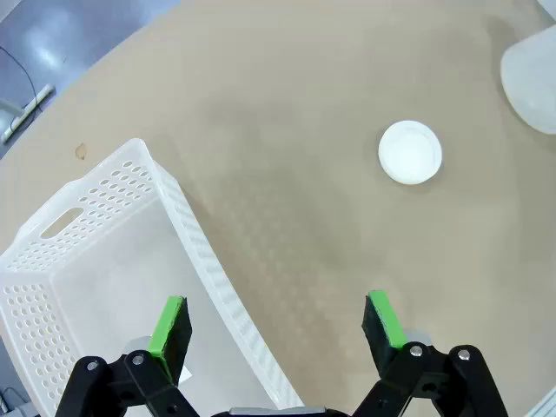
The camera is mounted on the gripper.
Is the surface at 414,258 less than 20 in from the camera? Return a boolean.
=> true
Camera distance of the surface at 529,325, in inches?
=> 8.5 in
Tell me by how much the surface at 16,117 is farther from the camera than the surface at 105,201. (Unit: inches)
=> 42.9 in
